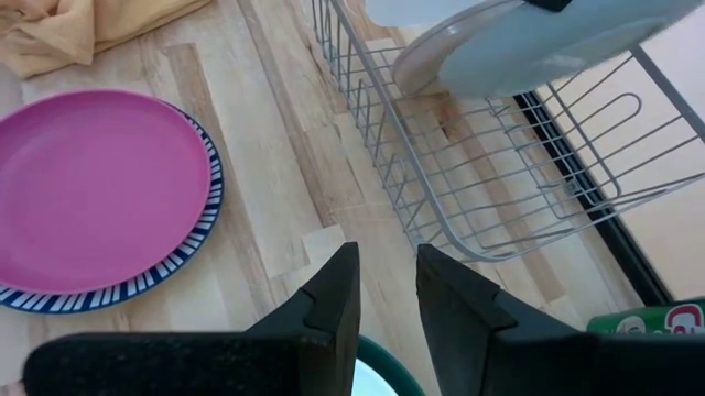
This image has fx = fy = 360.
Query: Nudging the magenta-pink plate near (106,163) so it sits nearer the image's vertical centre line means moving it which way, right or left?
Result: right
Query: Hit the blue-striped plate near (38,303) from its right side, as seen in the image: would it move toward the picture's middle?
Result: no
